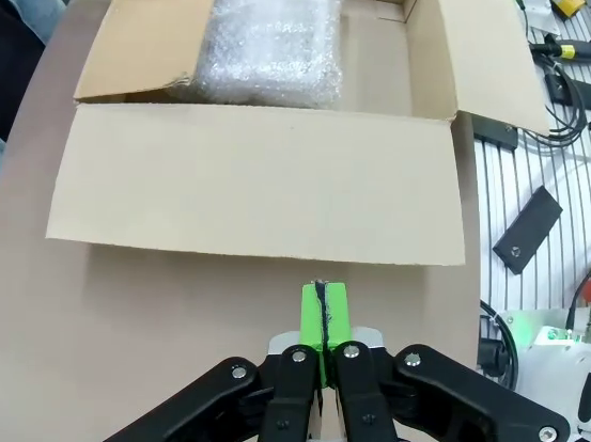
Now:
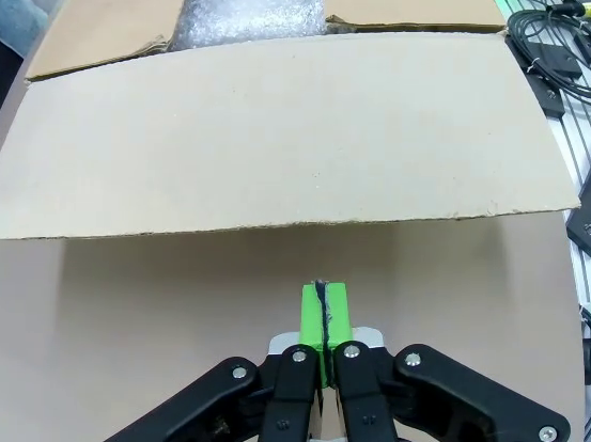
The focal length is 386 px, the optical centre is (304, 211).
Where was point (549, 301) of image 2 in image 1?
[455, 310]
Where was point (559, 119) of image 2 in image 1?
[511, 151]
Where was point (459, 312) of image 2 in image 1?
[385, 308]
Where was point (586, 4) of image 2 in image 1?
[564, 46]
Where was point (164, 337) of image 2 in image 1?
[172, 304]
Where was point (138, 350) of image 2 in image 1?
[152, 312]
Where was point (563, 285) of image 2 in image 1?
[469, 300]
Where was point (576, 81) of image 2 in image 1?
hidden
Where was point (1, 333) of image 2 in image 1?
[33, 293]
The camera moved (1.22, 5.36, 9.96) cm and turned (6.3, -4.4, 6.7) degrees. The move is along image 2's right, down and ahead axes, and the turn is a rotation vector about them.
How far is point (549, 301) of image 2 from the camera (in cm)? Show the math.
Match in image 1: (455, 310)
Lens distortion: too large to triangulate
Estimated depth ≈ 24.8 cm
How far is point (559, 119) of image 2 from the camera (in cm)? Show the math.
Match in image 1: (511, 151)
Lens distortion: too large to triangulate
Estimated depth ≈ 46.5 cm
